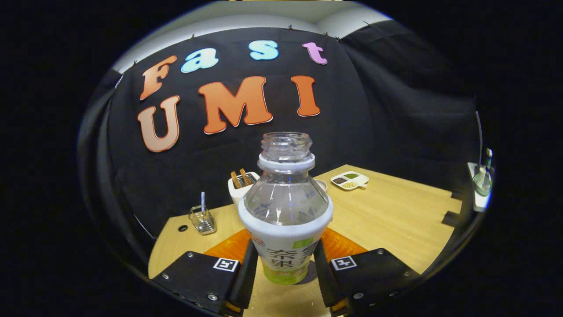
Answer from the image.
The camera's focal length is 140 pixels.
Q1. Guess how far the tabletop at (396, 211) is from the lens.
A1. 33.5cm

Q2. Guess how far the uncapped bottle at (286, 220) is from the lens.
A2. 7.4cm

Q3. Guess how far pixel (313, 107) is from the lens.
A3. 79.3cm

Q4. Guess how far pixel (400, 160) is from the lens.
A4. 84.3cm

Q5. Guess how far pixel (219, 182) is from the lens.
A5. 65.0cm

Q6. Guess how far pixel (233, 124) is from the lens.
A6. 63.1cm

